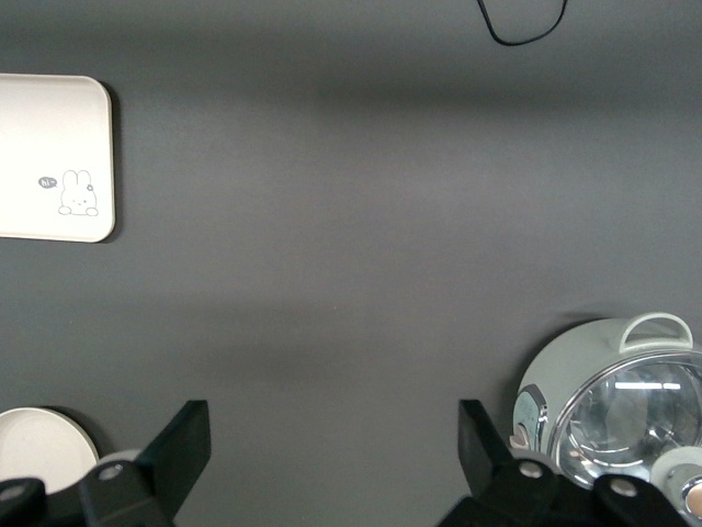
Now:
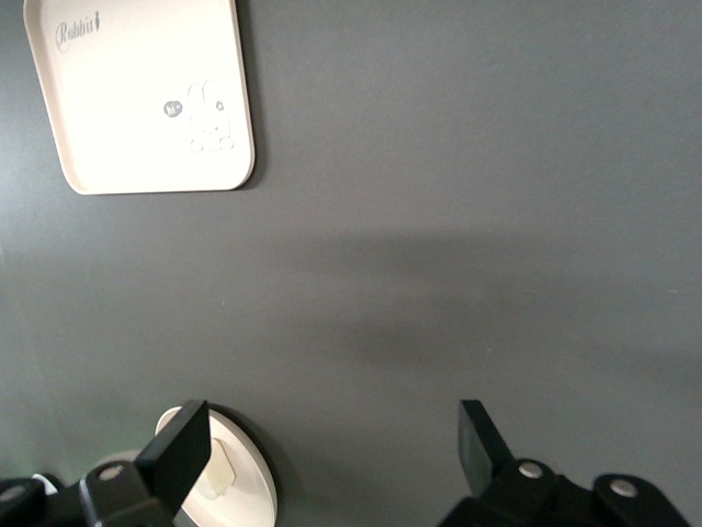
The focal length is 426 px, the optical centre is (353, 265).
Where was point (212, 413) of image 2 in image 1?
[47, 412]
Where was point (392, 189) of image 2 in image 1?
[203, 251]
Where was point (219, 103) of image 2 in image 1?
[90, 186]
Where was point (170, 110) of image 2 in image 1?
[45, 183]
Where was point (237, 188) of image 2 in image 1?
[96, 242]
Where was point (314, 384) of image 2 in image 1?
[142, 377]
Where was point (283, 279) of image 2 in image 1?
[125, 304]
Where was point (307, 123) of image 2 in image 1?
[153, 208]
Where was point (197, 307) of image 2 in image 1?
[46, 326]
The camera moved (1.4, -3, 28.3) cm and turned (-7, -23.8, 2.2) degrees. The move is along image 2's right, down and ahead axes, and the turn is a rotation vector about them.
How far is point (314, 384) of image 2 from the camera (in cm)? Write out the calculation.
In image 1: (142, 377)
Lens distortion: small
With the camera's turn undone = (142, 377) rotated by (7, 23.8, -2.2) degrees = (339, 318)
Shift in y = 318 - 384 = -66 px
Pixels from centre = 318 - 265 = 53 px
Depth = (focal length · move down - pixels from centre · move ahead) / shift = (426 · (-3) - 53 · 28.3) / (-66) = (-1278 - 1499.9) / (-66) = -2777.9 / (-66) = 42.1 cm
